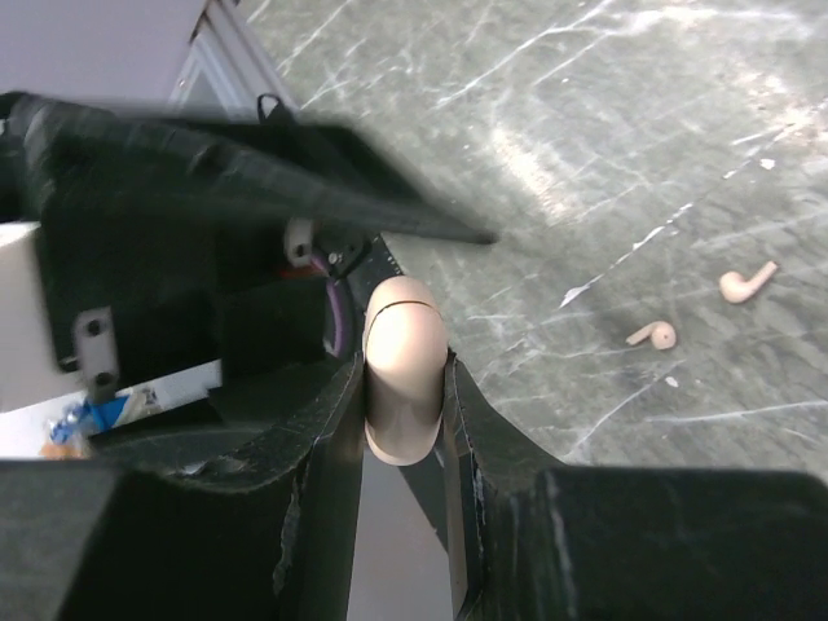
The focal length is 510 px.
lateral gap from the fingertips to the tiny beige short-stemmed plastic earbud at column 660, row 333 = 0.155 m to the right.
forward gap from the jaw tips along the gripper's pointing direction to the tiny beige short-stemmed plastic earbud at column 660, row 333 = 0.114 m.
